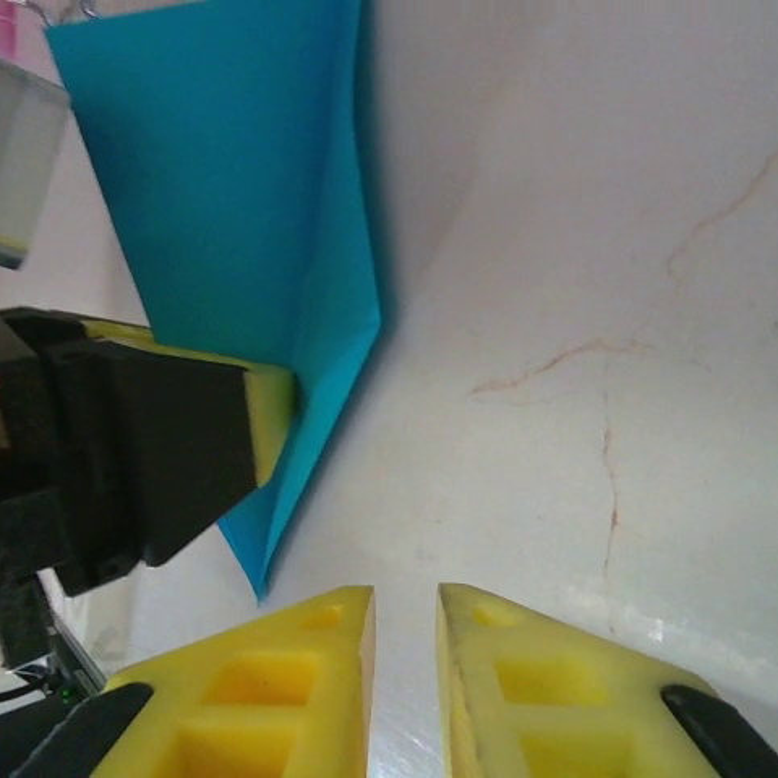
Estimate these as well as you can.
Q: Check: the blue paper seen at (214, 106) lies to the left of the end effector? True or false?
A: true
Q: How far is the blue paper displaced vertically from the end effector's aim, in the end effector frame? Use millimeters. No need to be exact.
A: up: 64 mm
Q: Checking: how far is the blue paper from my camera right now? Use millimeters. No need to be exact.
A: 169 mm
